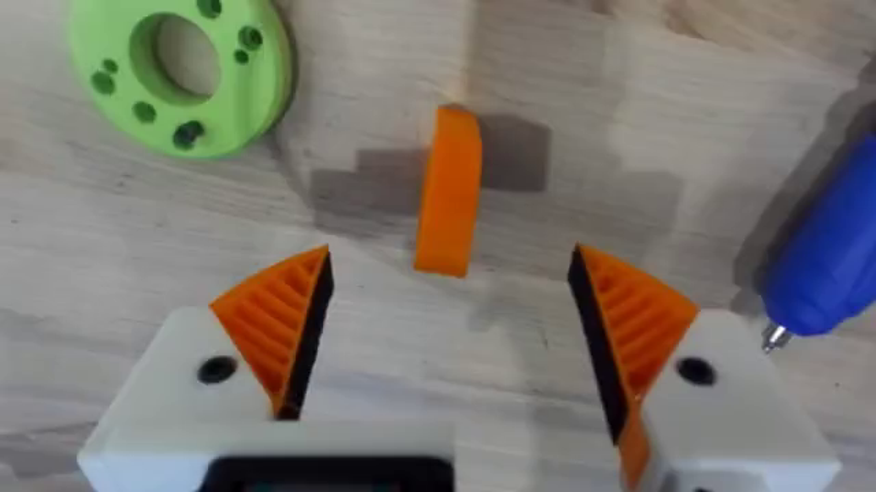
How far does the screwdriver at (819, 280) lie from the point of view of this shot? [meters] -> The depth is 0.238 m.
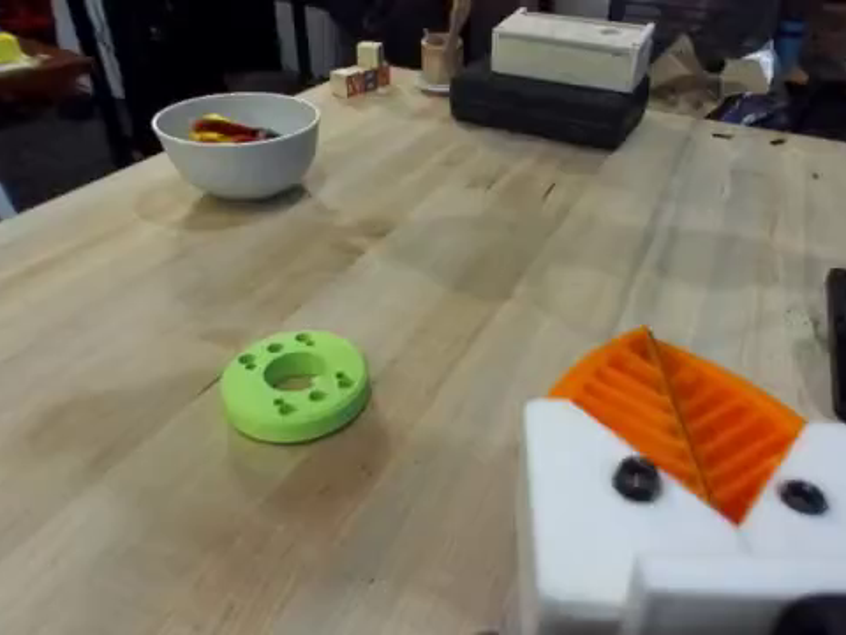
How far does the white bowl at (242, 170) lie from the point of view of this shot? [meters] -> The depth is 0.576 m.
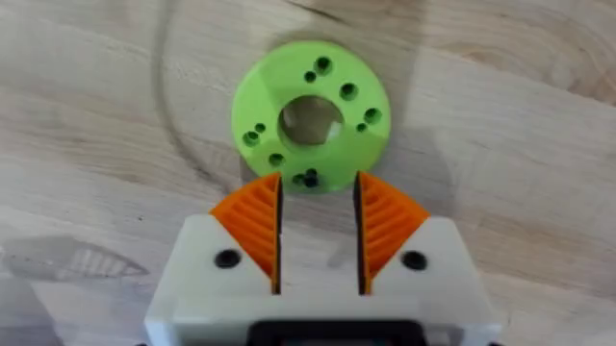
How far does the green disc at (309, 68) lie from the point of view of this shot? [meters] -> The depth is 0.181 m.
